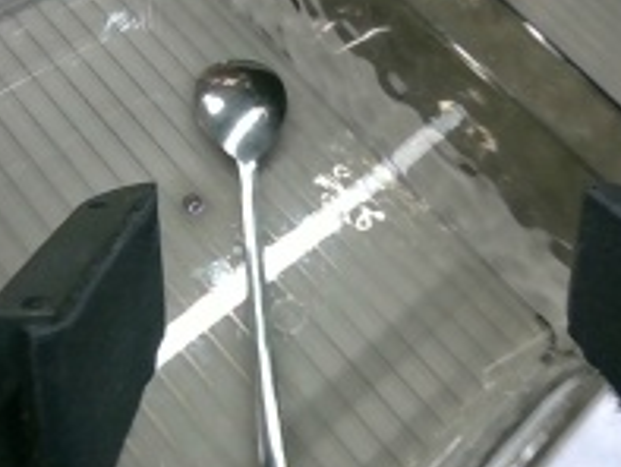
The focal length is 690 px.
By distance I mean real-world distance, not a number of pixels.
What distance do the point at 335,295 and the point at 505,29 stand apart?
0.360 ft

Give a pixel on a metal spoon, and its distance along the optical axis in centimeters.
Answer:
[247,260], 24.8 centimeters

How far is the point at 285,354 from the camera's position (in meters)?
0.24

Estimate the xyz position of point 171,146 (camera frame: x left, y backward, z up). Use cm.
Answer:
(5.4, -26.6, 3.4)

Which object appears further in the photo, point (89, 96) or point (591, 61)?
point (591, 61)

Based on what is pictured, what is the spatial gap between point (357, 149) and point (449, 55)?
0.07m

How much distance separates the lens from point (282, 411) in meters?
0.23

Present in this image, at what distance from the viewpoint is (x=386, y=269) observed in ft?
0.85

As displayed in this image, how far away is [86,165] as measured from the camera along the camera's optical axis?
10.10 inches

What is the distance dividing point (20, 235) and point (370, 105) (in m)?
0.14

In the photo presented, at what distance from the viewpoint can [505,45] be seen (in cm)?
22.5

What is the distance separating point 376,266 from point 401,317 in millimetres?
21

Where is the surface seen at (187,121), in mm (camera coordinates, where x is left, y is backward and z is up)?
(49, -271, 45)

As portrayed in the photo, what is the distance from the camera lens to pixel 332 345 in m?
0.24

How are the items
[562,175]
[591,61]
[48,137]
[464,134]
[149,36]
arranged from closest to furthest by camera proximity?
1. [562,175]
2. [464,134]
3. [48,137]
4. [149,36]
5. [591,61]

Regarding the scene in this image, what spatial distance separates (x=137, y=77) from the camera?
0.907ft

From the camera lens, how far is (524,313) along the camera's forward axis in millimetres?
260
